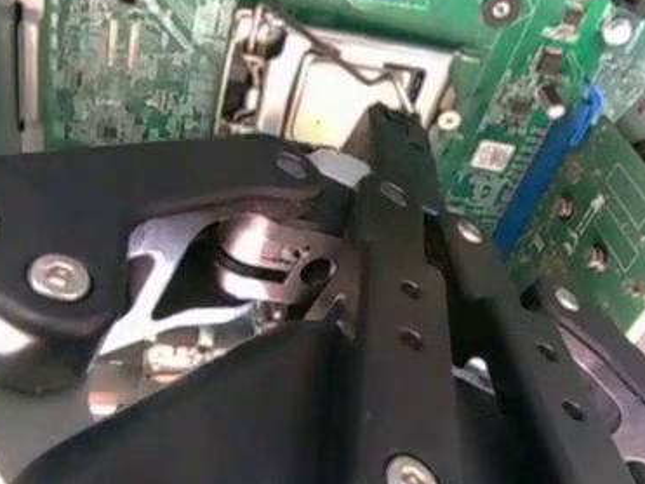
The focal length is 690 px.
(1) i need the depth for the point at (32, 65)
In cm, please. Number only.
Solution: 20.1
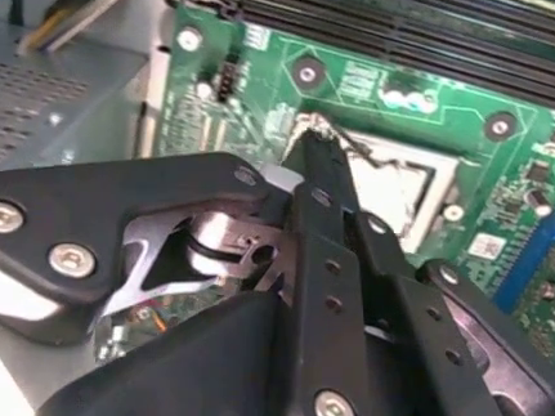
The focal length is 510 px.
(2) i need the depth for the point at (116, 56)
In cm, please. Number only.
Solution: 18.6
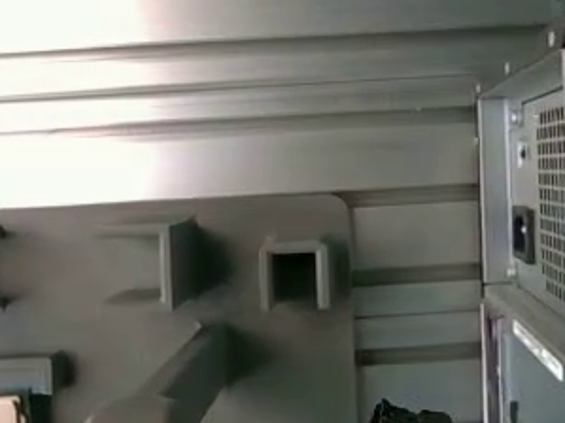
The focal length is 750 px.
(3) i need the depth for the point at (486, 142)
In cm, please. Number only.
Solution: 35.8
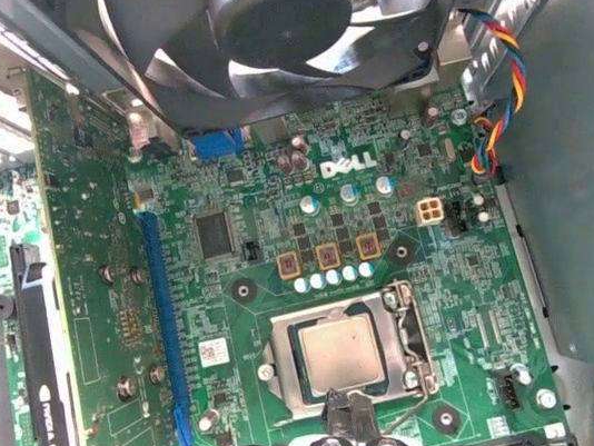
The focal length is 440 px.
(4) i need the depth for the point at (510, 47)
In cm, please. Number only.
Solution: 13.1
